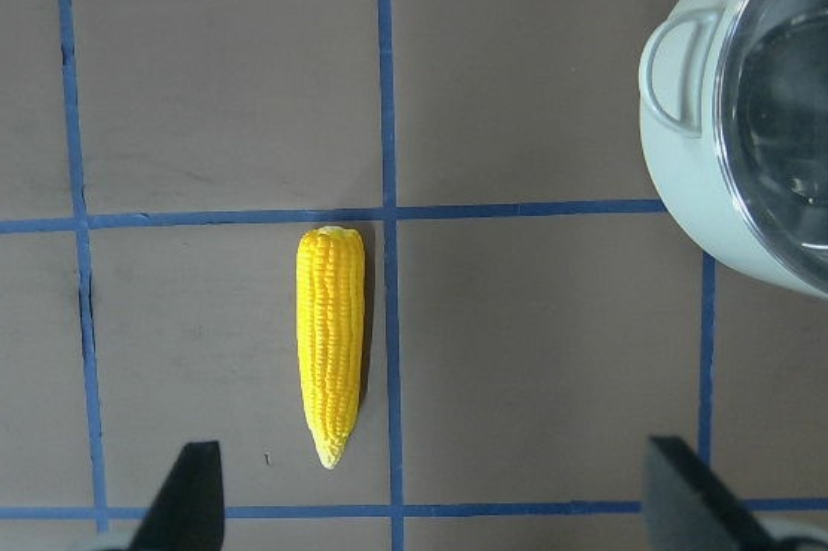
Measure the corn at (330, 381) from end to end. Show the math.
True span ≈ 18.2 cm
Opposite edges: (330, 227), (330, 468)
Span in pixels = 468 − 227 = 241 px
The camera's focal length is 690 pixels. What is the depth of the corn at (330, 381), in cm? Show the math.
Depth = focal length × true span ÷ span in pixels = 690 × 18.2 ÷ 241 = 52.1 cm
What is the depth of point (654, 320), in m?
0.526
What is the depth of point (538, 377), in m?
0.535
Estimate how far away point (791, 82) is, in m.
0.472
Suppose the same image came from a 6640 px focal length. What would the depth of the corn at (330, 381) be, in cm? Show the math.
Depth = focal length × true span ÷ span in pixels = 6640 × 18.2 ÷ 241 = 501.4 cm
